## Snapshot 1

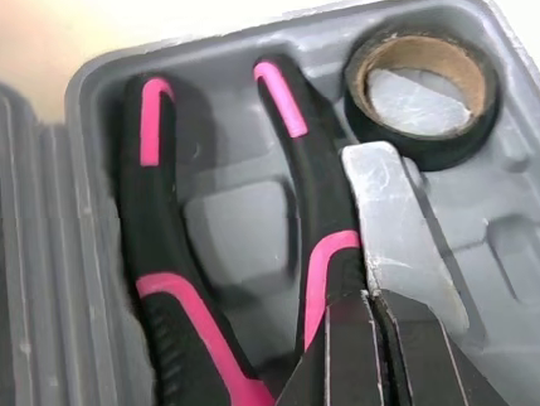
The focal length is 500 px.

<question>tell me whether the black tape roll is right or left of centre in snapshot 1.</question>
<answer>right</answer>
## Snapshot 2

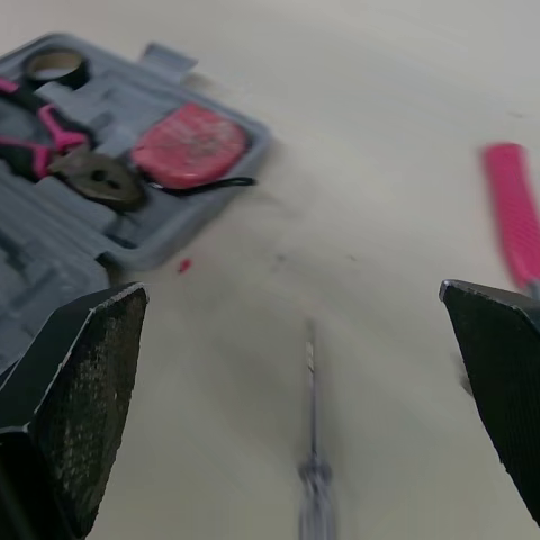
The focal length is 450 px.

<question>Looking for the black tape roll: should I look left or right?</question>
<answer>left</answer>
